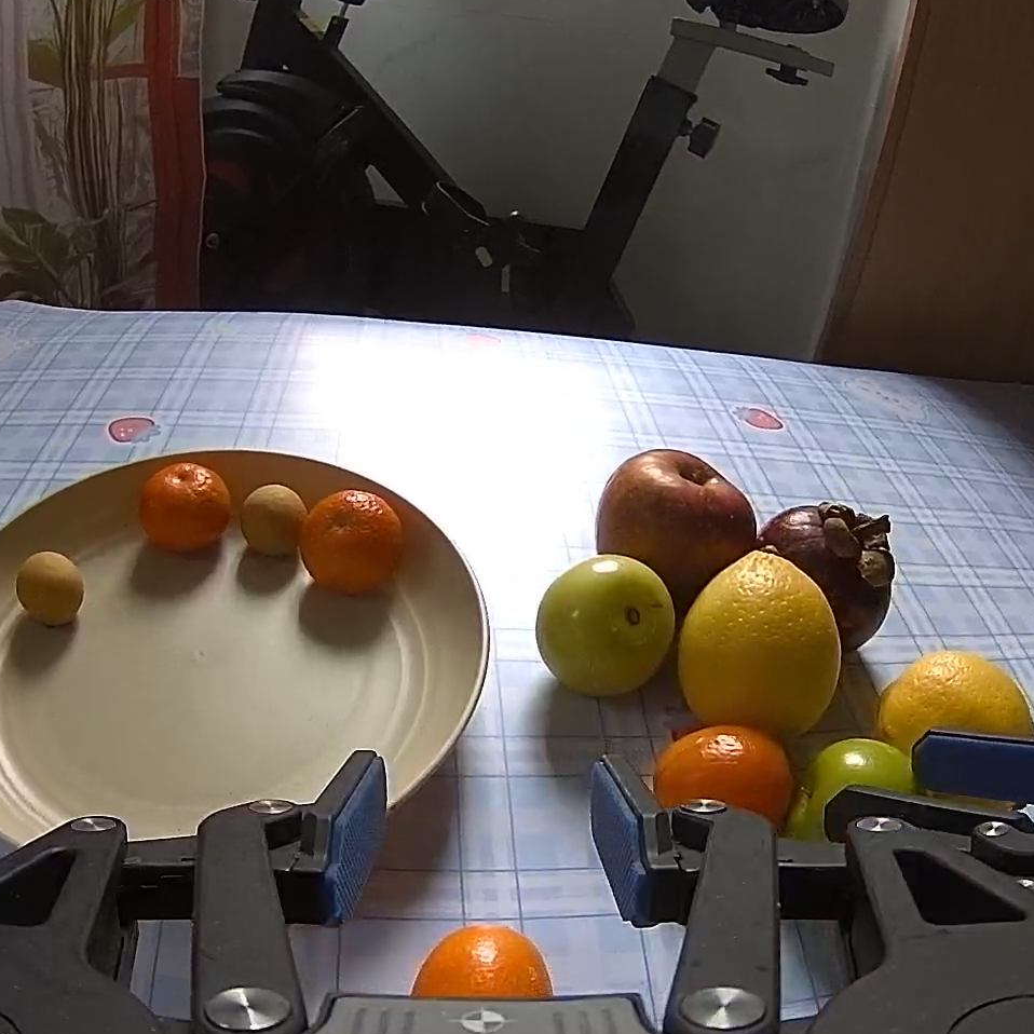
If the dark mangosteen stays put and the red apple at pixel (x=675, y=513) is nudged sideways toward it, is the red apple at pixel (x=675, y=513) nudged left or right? right
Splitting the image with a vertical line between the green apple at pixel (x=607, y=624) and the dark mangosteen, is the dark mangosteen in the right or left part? right
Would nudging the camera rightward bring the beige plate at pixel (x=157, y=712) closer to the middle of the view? no
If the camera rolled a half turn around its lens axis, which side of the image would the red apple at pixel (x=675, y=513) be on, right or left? left
